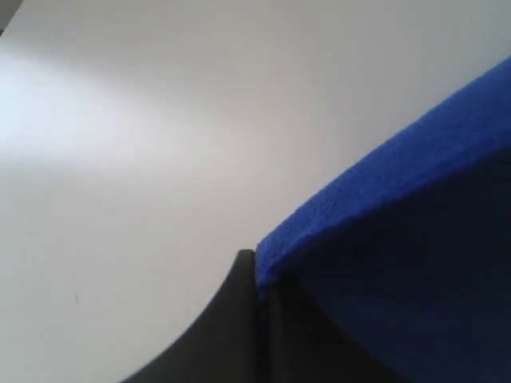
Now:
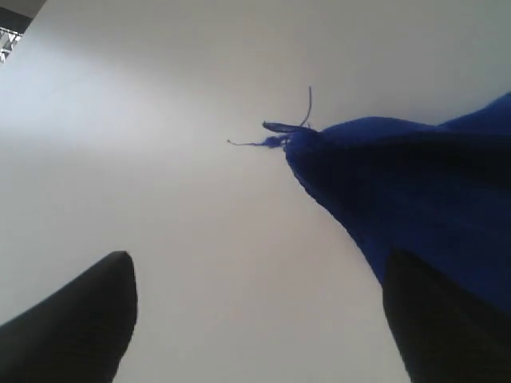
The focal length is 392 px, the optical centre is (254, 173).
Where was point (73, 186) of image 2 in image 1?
[43, 175]
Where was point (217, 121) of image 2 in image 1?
[165, 104]
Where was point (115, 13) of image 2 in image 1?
[76, 17]
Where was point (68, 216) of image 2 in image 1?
[39, 203]
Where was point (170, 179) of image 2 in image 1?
[127, 159]
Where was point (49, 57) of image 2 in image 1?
[20, 61]
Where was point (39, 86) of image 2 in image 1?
[11, 88]
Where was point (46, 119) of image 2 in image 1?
[18, 117]
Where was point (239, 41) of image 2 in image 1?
[180, 34]
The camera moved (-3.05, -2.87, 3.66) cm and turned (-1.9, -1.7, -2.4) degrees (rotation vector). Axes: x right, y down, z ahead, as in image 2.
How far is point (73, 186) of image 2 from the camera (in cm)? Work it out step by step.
In image 1: (43, 175)
Lens distortion: small
Corrected for the turn = (43, 175) rotated by (1.9, 1.7, 2.4) degrees = (58, 154)
Parallax in y = 154 − 186 = -32 px
Pixels from centre = 154 − 173 = -19 px
Depth = (focal length × move down − pixels from centre × move ahead) / parallax = (392 × (-2.87) − (-19) × 3.66) / (-32) = (-1125.04 − (-69.54)) / (-32) = -1055.5 / (-32) = 33.0 cm
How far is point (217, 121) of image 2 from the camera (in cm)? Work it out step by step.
In image 1: (165, 104)
Lens distortion: small
Corrected for the turn = (165, 104) rotated by (1.9, 1.7, 2.4) degrees = (180, 88)
Parallax in x = 180 − 217 = -37 px
Pixels from centre = 180 − 254 = -74 px
Depth = (focal length × move right − pixels from centre × move ahead) / parallax = (392 × (-3.05) − (-74) × 3.66) / (-37) = (-1195.6 − (-270.84)) / (-37) = -924.76 / (-37) = 25.0 cm
